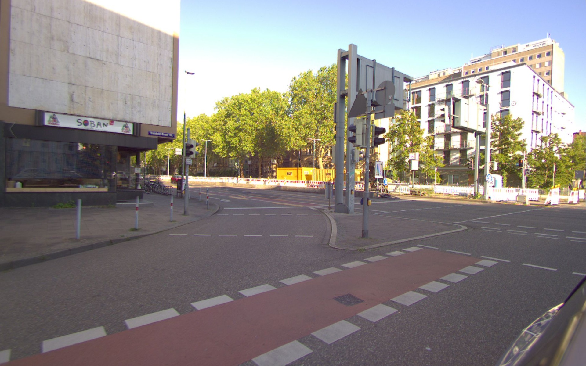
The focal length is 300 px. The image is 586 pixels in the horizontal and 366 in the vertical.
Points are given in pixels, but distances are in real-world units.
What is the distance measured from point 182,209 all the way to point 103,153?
4087mm

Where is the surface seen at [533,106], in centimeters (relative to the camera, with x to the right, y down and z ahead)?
(3669, -1053, 4556)

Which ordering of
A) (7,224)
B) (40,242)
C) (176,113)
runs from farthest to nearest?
(176,113) > (7,224) > (40,242)

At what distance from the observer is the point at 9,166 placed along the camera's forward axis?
10918mm

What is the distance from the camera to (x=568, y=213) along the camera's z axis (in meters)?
13.6

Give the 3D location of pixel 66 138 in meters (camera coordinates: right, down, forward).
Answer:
(-8.72, -1.53, 11.88)

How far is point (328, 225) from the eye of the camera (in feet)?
33.2

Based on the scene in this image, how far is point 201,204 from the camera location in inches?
623

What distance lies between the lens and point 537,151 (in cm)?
4108

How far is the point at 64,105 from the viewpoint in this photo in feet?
38.7

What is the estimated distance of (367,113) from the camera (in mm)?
8132

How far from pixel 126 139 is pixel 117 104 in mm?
1455

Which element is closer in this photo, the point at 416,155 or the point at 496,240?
the point at 496,240

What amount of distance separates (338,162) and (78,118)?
10.8 meters

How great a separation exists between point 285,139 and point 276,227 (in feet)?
137

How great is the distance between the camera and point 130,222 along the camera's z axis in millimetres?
9761

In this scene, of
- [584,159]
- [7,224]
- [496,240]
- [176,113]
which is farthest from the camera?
[584,159]

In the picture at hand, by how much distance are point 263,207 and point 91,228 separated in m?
8.47

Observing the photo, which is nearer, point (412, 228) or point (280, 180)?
point (412, 228)

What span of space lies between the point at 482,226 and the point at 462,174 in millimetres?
45587

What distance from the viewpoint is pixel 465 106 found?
20.1 m

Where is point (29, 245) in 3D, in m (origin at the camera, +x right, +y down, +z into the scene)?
(-5.27, 1.29, 6.16)

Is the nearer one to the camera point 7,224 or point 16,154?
point 7,224
